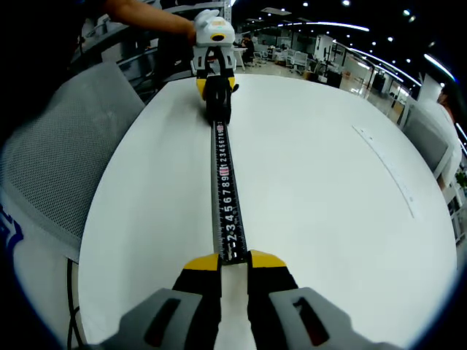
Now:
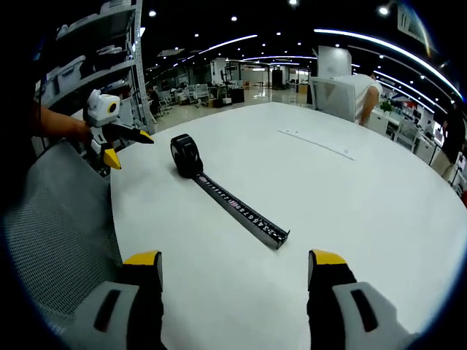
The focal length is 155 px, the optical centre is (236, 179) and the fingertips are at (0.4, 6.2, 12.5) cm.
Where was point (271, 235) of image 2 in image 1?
[226, 242]
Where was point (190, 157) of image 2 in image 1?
[219, 100]
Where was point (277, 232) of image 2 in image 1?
[238, 243]
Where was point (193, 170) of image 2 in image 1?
[218, 116]
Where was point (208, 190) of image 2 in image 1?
[213, 142]
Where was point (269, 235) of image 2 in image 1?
[225, 240]
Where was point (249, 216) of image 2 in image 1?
[227, 198]
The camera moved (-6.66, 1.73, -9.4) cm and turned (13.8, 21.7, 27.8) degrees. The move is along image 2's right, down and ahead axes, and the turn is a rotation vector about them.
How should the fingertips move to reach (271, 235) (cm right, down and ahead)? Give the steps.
Same point in image 1: (226, 242)
Lens distortion: small
With the camera's turn undone = (226, 242) rotated by (-13.8, -21.7, -27.8) degrees = (208, 309)
Disparity in y = 309 - 235 = 74 px
Pixels from centre = 309 - 179 = 130 px
Depth = (focal length * move down - pixels from centre * move ahead) / disparity = (155 * 1.73 - 130 * (-9.4)) / 74 = (268.15 - (-1222)) / 74 = 1490.15 / 74 = 20.1 cm
Right of the camera: about 4.8 cm
Down from the camera: about 7.8 cm
Offset = (right, down, depth) - fingertips = (4.8, 7.8, 20.1) - (0.4, 6.2, 12.5) = (4.4, 1.6, 7.6) cm
Would closing now pinch that exact spot? no
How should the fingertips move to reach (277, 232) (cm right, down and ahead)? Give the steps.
Same point in image 1: (238, 243)
Lens distortion: small
With the camera's turn undone = (238, 243) rotated by (-13.8, -21.7, -27.8) degrees = (221, 299)
Disparity in y = 299 - 232 = 67 px
Pixels from centre = 299 - 179 = 120 px
Depth = (focal length * move down - pixels from centre * move ahead) / disparity = (155 * 1.73 - 120 * (-9.4)) / 67 = (268.15 - (-1128)) / 67 = 1396.15 / 67 = 20.8 cm
Right of the camera: about 5.9 cm
Down from the camera: about 7.6 cm
Offset = (right, down, depth) - fingertips = (5.9, 7.6, 20.8) - (0.4, 6.2, 12.5) = (5.5, 1.4, 8.3) cm
Would closing now pinch that exact spot? no
